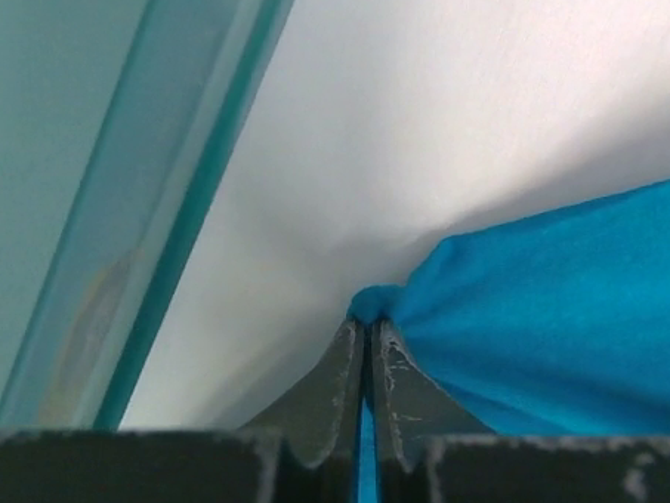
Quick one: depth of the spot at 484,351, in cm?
Roughly 14.3 cm.
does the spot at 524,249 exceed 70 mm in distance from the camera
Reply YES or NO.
YES
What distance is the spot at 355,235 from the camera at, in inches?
Roughly 6.0 in.
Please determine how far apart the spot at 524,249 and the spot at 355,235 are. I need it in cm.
Around 4.3 cm, point to point.
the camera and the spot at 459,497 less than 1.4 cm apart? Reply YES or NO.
NO
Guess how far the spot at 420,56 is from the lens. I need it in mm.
I'd estimate 144 mm.
